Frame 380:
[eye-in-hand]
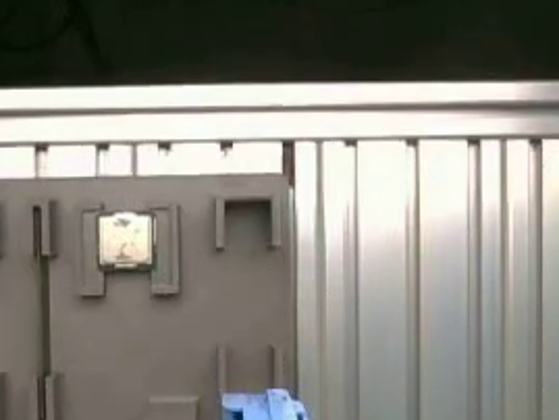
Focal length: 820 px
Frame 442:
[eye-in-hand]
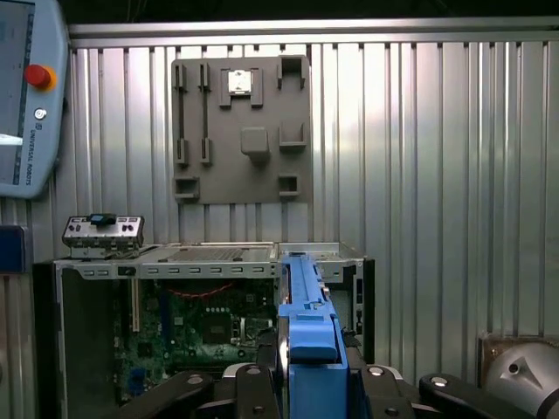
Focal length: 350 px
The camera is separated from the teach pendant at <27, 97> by 48.9 cm.
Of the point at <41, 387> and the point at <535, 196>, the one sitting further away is the point at <535, 196>.
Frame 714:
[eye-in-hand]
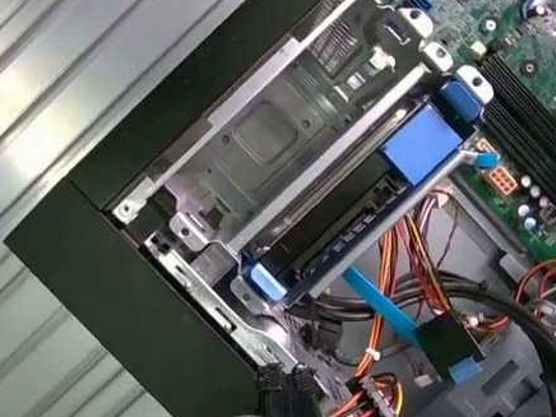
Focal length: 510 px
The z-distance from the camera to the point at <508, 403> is 37.2 cm.
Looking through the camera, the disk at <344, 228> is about 21.2 cm away.
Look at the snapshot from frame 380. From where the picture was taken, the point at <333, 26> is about 139.6 cm away.
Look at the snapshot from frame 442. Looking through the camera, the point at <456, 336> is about 53.4 cm away.
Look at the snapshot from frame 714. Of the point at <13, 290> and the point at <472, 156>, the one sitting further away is the point at <13, 290>.
